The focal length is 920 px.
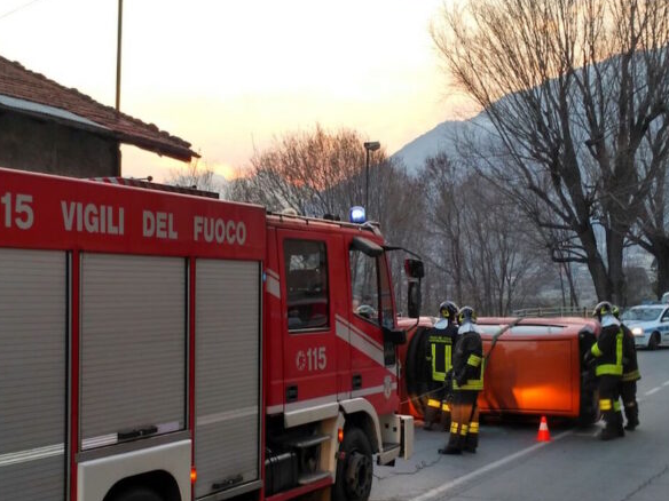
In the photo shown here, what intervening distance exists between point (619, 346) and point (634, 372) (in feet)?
2.03

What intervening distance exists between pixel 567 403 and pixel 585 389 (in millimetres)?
379

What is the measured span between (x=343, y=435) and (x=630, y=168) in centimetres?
3137

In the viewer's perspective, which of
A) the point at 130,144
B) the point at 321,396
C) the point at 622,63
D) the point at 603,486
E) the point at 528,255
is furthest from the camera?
the point at 528,255

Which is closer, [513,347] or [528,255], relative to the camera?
[513,347]

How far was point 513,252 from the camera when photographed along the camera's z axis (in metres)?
53.3

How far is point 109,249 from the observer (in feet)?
16.7

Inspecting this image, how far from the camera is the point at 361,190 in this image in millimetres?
40429

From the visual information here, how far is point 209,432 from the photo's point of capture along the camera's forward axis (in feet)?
19.2

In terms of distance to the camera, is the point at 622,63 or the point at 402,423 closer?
the point at 402,423

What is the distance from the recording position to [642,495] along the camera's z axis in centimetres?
889

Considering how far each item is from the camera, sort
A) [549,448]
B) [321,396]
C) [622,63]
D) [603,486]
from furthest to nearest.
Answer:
[622,63]
[549,448]
[603,486]
[321,396]

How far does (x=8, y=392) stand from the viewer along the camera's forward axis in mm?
4397

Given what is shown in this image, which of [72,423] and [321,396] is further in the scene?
[321,396]

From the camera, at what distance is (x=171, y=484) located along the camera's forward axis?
5.54m

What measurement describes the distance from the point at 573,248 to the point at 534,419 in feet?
89.4

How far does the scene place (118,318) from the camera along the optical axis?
5.14 m

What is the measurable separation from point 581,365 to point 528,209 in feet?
84.0

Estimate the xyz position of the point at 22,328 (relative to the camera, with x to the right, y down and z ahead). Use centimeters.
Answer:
(-155, 39, 449)

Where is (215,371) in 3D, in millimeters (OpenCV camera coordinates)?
(-774, 789, 5959)

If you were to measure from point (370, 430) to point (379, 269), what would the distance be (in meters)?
1.43

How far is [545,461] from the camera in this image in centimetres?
1077

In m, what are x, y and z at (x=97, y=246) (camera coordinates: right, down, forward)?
(-1.29, -0.02, 4.99)
